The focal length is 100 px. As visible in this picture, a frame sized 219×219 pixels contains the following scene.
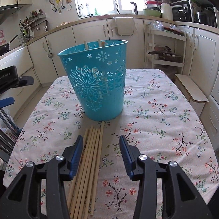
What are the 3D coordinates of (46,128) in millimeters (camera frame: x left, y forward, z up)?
(159, 226, -49)

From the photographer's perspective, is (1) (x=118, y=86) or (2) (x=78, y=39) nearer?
(1) (x=118, y=86)

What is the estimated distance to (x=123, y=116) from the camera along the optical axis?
23.7 centimetres

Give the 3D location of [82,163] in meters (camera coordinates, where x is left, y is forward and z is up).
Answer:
(0.047, 0.161, -0.095)

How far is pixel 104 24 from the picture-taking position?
30.62 inches

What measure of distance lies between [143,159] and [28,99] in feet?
4.97

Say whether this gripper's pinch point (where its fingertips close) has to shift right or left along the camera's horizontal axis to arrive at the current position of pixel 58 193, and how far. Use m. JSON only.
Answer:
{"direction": "left", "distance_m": 0.020}

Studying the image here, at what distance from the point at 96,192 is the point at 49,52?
1384mm

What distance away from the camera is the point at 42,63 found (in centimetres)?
106.2

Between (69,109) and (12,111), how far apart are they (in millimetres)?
1123

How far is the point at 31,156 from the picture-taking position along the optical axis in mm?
164

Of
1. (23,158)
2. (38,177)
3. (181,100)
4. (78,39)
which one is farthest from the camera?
(78,39)

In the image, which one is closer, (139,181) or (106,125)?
(139,181)

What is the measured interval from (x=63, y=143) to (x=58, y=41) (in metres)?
1.19

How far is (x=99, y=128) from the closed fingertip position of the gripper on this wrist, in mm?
93

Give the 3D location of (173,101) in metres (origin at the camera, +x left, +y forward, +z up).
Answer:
(-0.181, 0.255, 0.023)

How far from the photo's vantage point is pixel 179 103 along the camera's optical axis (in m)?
0.25

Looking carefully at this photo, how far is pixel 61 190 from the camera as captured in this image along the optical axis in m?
0.04

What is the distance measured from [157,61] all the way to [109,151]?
2.961 ft

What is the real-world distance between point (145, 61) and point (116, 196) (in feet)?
3.85

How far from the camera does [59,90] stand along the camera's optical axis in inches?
13.78

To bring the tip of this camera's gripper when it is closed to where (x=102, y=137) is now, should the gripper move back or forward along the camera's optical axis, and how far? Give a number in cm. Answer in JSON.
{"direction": "forward", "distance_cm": 7.4}

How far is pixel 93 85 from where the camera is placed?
0.532ft

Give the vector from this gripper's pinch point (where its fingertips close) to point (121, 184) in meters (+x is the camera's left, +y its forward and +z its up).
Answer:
(-0.029, 0.001, -0.075)

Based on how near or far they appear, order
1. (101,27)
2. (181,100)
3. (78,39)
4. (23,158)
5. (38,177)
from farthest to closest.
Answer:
(78,39) > (101,27) > (181,100) > (23,158) > (38,177)

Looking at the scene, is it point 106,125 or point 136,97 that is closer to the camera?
point 106,125

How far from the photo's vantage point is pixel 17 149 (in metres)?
0.17
